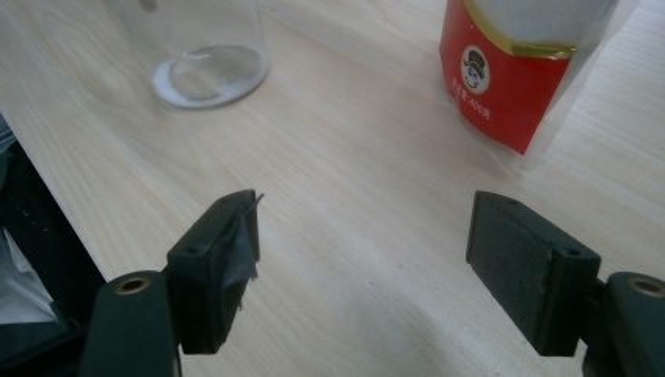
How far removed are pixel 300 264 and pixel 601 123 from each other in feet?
0.600

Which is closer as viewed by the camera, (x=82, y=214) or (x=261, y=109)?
(x=82, y=214)

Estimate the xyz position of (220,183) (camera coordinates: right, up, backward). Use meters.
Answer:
(-0.057, 0.003, -0.174)

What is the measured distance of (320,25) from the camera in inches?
10.05

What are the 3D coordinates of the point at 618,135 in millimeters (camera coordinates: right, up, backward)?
(156, 29, -182)

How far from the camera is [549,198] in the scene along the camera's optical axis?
0.163 meters

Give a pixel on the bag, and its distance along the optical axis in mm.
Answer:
(510,87), 150 mm

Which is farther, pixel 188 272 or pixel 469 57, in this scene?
pixel 469 57

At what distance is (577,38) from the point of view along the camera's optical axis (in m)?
0.124

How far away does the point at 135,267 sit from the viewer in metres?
0.148

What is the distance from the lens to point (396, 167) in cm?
17.7

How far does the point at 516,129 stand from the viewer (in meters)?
0.162

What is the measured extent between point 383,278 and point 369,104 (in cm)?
10.8

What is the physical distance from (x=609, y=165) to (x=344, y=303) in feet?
0.501

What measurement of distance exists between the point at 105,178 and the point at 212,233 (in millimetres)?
144

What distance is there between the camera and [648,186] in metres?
0.165

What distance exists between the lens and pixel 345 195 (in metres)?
0.169

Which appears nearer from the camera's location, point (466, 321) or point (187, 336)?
point (187, 336)
